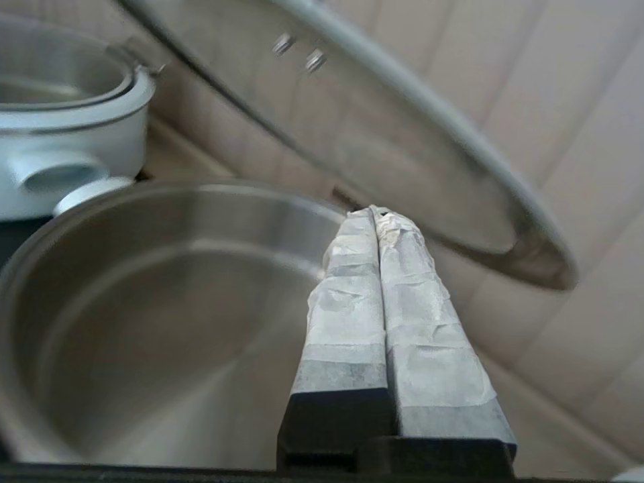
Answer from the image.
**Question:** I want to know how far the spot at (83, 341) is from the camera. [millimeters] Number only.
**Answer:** 356

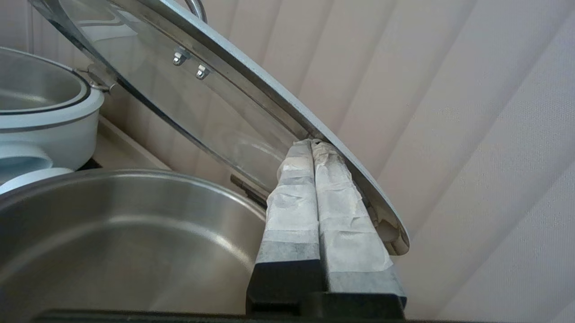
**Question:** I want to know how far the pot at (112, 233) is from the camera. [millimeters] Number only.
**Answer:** 363

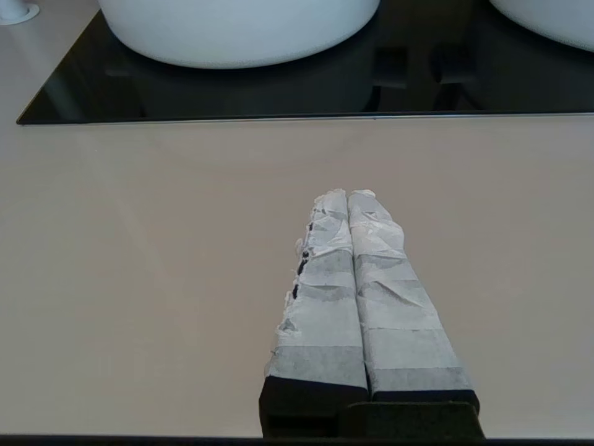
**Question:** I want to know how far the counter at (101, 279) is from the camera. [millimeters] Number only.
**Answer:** 243

